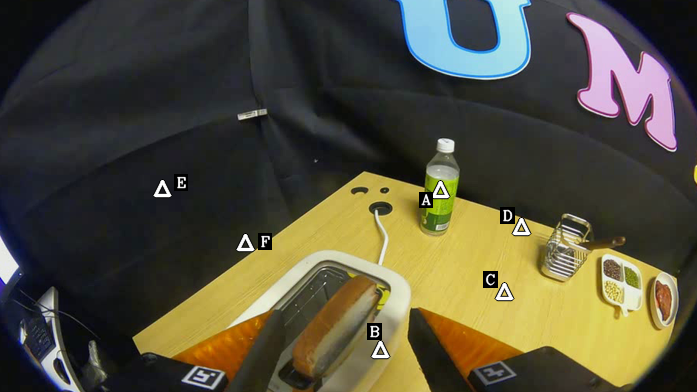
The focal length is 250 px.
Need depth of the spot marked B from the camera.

About 15.5 cm

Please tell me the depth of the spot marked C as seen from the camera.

About 34.3 cm

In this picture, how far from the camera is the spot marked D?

About 48.6 cm

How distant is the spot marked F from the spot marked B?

About 79.8 cm

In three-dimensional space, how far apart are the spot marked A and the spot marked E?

About 68.3 cm

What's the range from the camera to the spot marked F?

About 84.6 cm

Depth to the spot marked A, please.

About 43.9 cm

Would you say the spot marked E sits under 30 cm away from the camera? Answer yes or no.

No

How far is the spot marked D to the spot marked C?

About 22.4 cm

